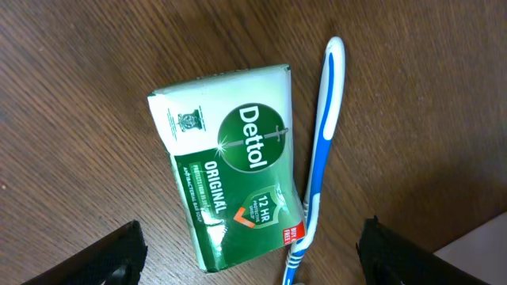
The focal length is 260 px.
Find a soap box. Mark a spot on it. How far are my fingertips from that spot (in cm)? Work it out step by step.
Where the fingertips would meet: pixel (251, 234), depth: about 9.5 cm
Soap box: pixel (223, 114), depth: about 9.6 cm
Ahead = object depth - fingertip depth = 9.6 - 9.5 = 0.1 cm
Right of the fingertips: about -1.1 cm
Down from the fingertips: about -4.4 cm
Total distance = sqrt(ahead^2 + right^2 + down^2) = sqrt(0.1^2 + (-1.1)^2 + (-4.4)^2) = 4.5 cm
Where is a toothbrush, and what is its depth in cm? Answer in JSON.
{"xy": [333, 70], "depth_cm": 12.4}
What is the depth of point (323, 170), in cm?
14.2
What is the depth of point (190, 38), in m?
0.114
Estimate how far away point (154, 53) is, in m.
0.112
